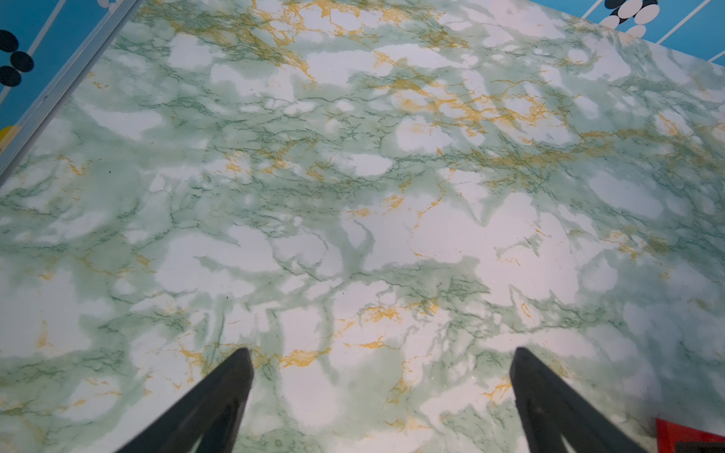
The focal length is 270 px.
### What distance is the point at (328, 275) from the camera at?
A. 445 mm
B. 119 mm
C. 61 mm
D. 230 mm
D. 230 mm

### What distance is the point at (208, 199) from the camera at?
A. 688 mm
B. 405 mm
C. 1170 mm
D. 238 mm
D. 238 mm

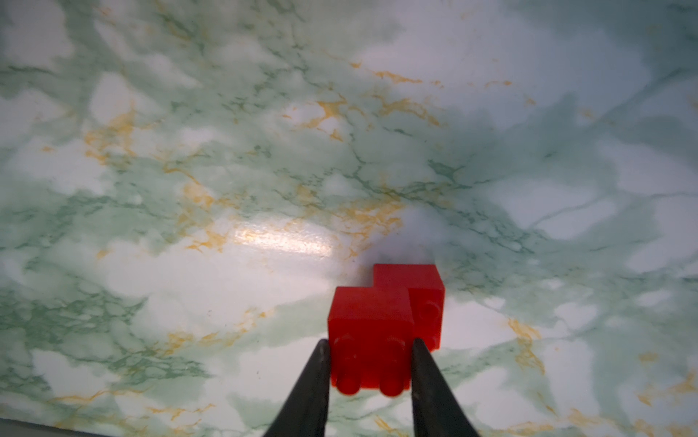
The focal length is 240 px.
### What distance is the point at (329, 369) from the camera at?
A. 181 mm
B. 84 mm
B. 84 mm

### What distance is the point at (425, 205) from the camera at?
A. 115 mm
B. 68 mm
A. 115 mm

